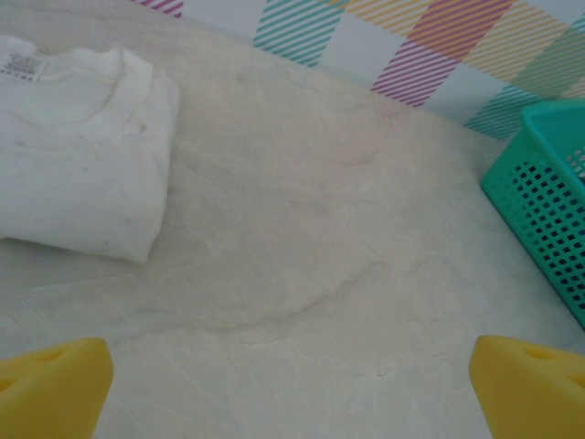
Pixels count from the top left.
farther object (pixel (x=477, y=260) | pixel (x=52, y=88)): pixel (x=477, y=260)
direct distance pixel (x=242, y=219)–pixel (x=152, y=325): 113 millimeters
depth of pixel (x=85, y=58): 278 millimeters
farther from viewpoint pixel (x=152, y=325) vs pixel (x=286, y=212): pixel (x=286, y=212)
pixel (x=242, y=219) range from camera: 313 millimeters
pixel (x=286, y=212) to pixel (x=477, y=260) straight line: 235 millimeters
pixel (x=313, y=230) depth estimate: 337 millimeters
